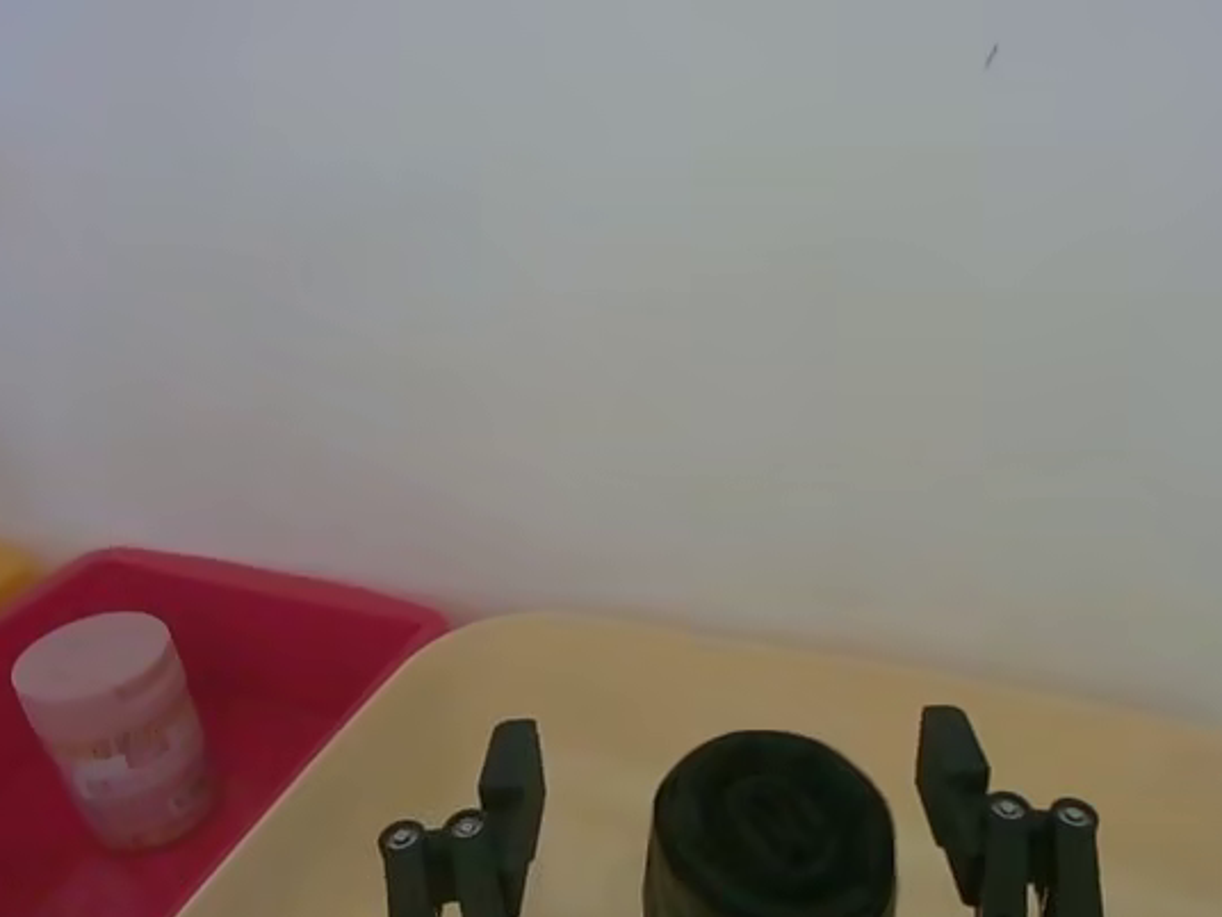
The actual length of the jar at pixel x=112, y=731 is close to 9 cm.
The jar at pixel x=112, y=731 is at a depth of 31 cm.
